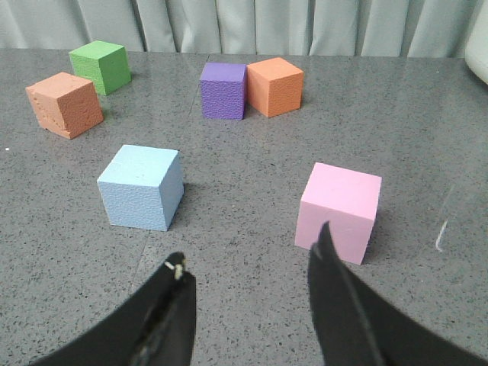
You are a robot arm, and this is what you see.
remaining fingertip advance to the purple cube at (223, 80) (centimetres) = 42.5
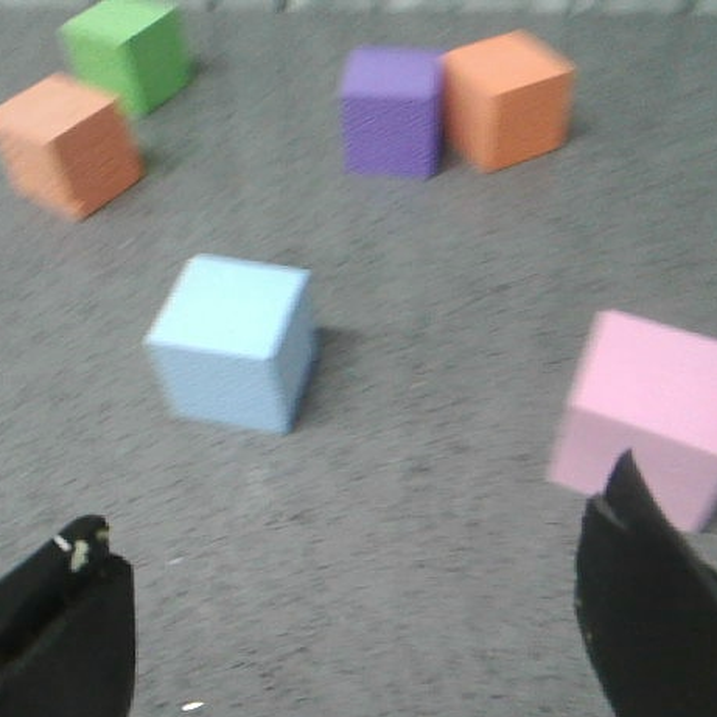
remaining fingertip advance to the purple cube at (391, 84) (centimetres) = 41.5
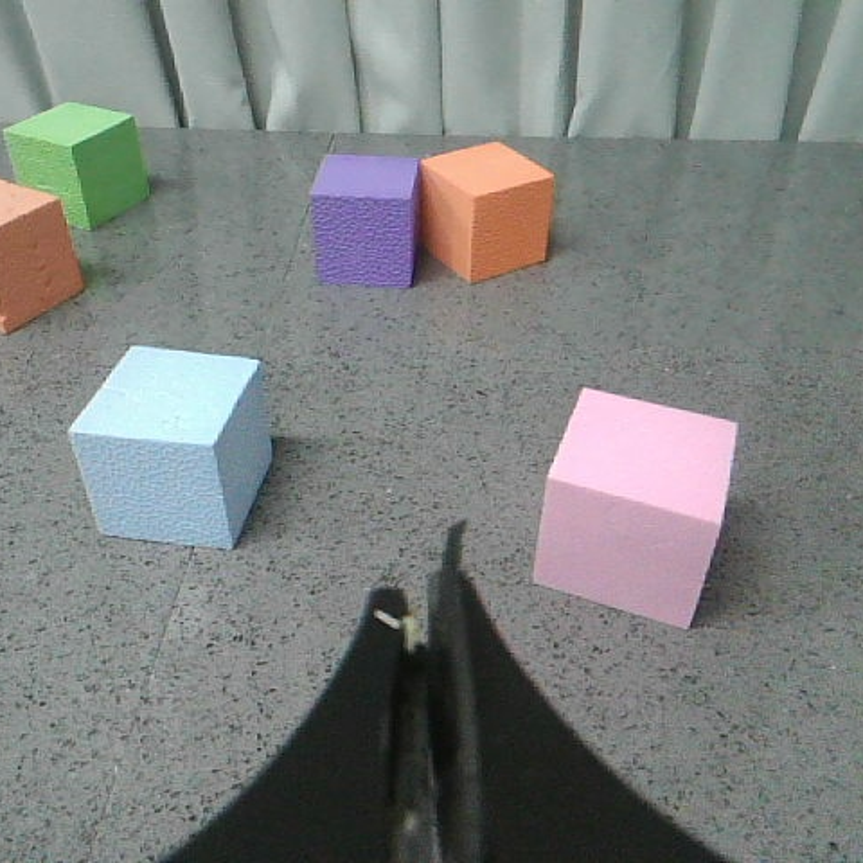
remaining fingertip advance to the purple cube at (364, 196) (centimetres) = 42.6
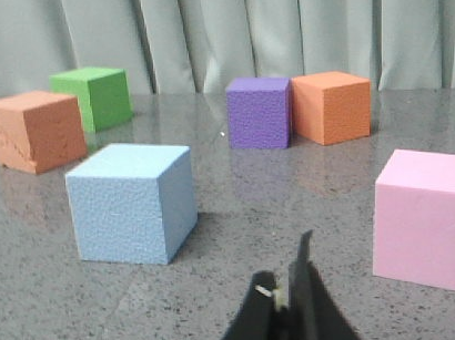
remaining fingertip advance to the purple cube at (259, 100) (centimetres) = 42.1
